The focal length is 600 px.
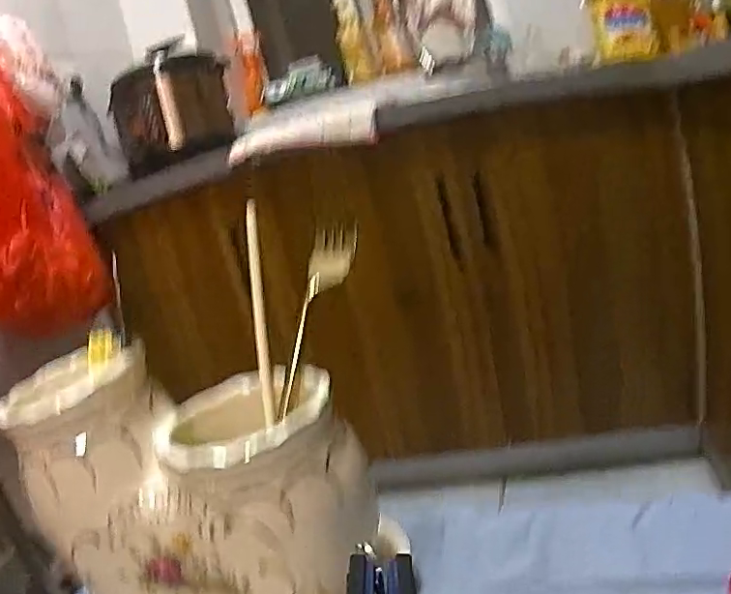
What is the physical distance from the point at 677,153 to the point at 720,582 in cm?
88.6

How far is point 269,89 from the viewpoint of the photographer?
164.3 cm

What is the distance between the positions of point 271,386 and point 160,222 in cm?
97.2

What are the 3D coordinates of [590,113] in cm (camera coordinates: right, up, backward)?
(37.3, 32.8, -93.5)

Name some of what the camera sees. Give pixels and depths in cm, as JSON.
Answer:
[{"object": "shared ceramic holder", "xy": [198, 514], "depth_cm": 22.3}]

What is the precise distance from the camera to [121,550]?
232mm

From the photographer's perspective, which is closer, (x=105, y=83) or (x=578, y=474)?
(x=578, y=474)

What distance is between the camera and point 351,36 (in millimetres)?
1533

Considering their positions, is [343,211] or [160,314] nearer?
[343,211]

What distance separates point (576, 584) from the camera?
0.24 m

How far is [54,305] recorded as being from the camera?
945mm

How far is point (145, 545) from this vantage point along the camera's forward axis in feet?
0.77

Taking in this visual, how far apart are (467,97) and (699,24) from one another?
617mm

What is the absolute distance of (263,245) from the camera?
1.13 m

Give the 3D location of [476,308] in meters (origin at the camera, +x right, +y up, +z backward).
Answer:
(0.201, -0.017, -1.080)

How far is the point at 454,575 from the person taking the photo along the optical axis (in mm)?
273

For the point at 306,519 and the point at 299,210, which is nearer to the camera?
the point at 306,519

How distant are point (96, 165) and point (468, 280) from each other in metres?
0.86
